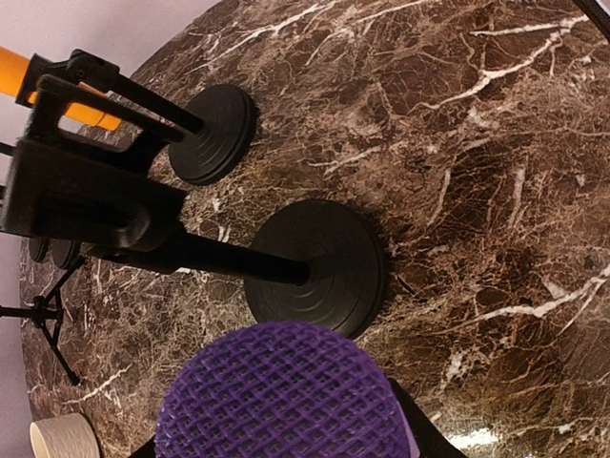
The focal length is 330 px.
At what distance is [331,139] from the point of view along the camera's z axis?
0.847 ft

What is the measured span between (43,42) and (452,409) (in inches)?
27.59

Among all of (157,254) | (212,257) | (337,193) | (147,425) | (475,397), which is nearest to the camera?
(157,254)

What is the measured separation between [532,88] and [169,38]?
52.8 centimetres

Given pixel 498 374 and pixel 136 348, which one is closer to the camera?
pixel 498 374

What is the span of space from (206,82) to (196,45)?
0.088 meters

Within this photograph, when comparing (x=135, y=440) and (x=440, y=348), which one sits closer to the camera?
(x=440, y=348)

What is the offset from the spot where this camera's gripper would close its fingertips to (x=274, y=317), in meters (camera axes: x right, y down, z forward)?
(-0.017, 0.012, 0.140)

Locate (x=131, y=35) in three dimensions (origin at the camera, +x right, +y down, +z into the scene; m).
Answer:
(-0.274, -0.321, 0.429)

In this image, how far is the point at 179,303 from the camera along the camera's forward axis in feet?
1.002

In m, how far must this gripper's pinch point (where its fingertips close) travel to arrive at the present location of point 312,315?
0.125

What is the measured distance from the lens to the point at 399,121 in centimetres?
23.2

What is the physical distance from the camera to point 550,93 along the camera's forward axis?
0.577 feet

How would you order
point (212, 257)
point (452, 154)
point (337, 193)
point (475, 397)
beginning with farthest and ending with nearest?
point (337, 193) > point (452, 154) > point (475, 397) > point (212, 257)

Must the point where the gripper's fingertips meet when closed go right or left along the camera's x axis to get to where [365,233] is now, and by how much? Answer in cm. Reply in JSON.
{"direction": "right", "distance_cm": 4.6}

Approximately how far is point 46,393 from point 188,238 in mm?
647

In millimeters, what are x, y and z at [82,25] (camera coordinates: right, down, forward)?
(-341, -326, 373)

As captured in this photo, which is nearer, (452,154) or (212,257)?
(212,257)

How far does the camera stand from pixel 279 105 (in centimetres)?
29.1

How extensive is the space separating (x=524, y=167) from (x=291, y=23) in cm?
27.6

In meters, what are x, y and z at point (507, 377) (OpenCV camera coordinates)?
(0.134, 0.094, 0.163)

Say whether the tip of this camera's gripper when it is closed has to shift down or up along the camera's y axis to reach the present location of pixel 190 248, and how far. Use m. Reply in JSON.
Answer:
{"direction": "up", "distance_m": 0.044}

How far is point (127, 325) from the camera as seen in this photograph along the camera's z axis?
13.55 inches

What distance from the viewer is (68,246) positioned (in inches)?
17.08

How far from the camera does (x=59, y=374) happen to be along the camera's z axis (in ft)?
1.422

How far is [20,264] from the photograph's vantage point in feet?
2.067

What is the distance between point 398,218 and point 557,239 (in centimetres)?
11.2
